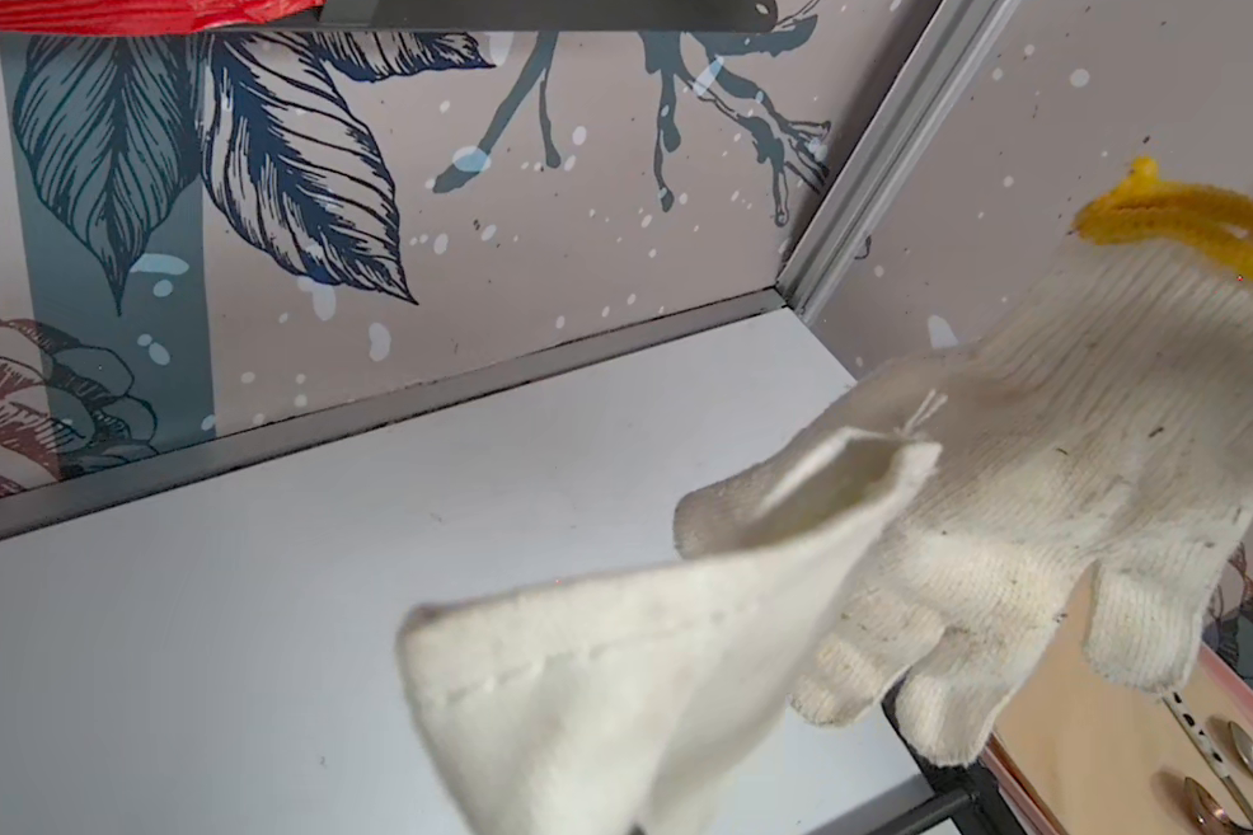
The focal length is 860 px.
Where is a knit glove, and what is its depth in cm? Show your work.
Location: (1101, 416)
Edge pixels: (957, 349), (1181, 682)
Apparent size = sqrt((1181 - 957)^2 + (682 - 349)^2) = 401 px
Real size ≈ 8.8 cm
Distance from the camera = focal length * real size / apparent size = 860 * 8.8 / 401 = 18.9 cm
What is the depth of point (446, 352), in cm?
63.5
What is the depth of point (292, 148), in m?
0.465
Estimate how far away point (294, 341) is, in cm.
54.8
